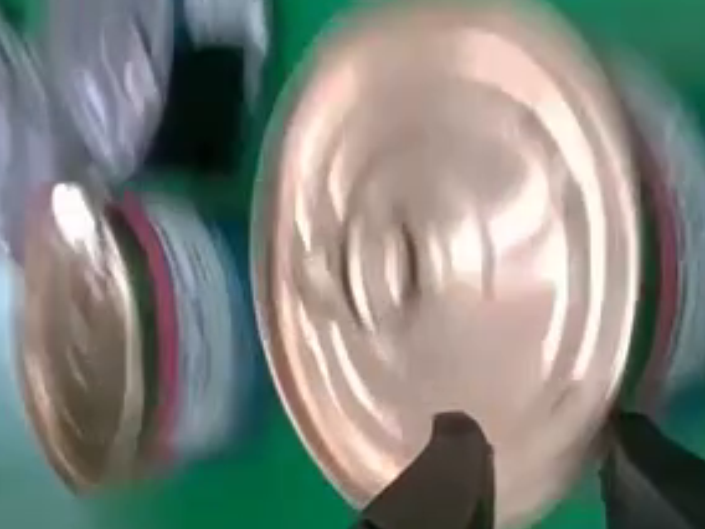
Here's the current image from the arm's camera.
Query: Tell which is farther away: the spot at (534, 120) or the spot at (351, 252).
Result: the spot at (351, 252)
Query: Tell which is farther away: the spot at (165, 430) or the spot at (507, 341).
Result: the spot at (165, 430)
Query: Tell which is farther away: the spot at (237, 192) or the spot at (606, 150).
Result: the spot at (237, 192)
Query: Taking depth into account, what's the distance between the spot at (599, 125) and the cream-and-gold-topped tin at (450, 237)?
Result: 1.1 inches
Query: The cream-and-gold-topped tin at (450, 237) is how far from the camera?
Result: 4.8 inches
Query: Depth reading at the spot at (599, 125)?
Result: 4.2 inches
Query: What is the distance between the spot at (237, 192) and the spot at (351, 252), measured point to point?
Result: 4.6 inches
